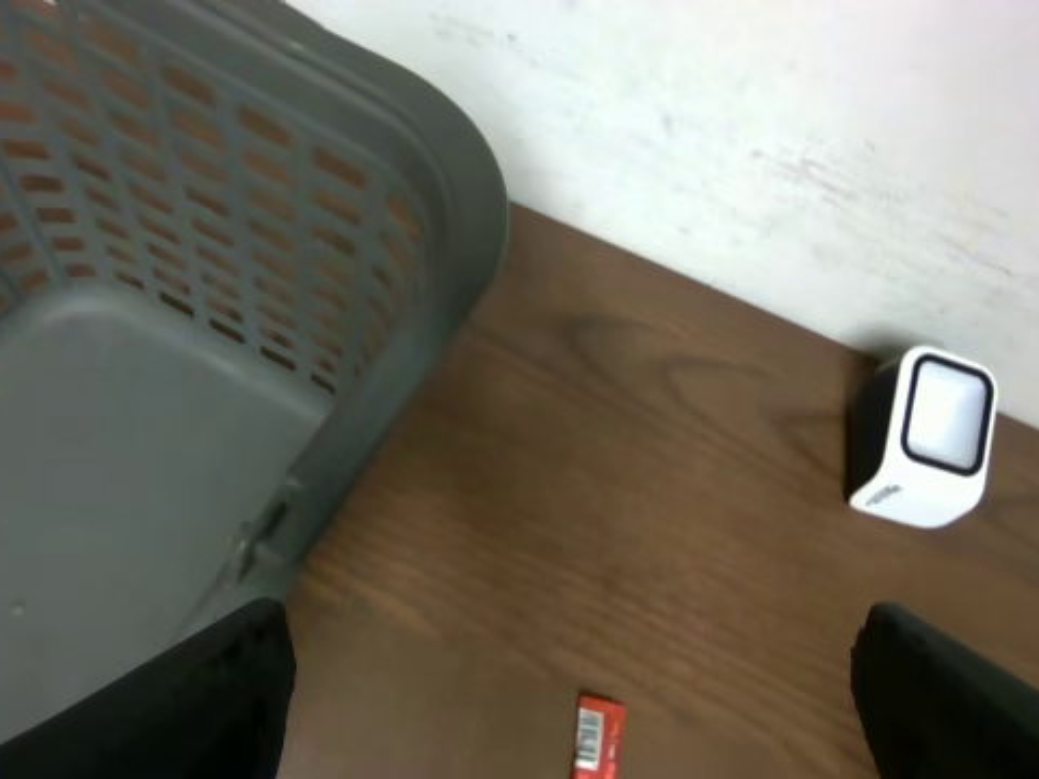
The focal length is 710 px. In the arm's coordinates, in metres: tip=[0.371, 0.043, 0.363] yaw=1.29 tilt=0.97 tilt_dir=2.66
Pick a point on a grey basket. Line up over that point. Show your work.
Grey basket: at (189, 213)
Where the gripper would land: (384, 727)
Gap right in the picture ≈ -0.143 m
Gap up in the picture ≈ 0.245 m
Picture right, in the arm's axes = (cos(yaw), sin(yaw)) = (cos(1.29), sin(1.29)) = (0.277, 0.961)
Picture up, in the arm's axes = (-sin(yaw), cos(yaw)) = (-0.961, 0.277)
Move = gap right × picture right + gap up × picture up = -0.143 × (0.277, 0.961) + 0.245 × (-0.961, 0.277) = (-0.275, -0.070) m
Goal = tip + move = (0.371, 0.043) + (-0.275, -0.070) = (0.096, -0.027) m
Length of the move = √((-0.275)² + (-0.070)²) = 0.284 m
Lined up to begin with (within 0.02 m)? 0.284 ≥ 0.02, so no
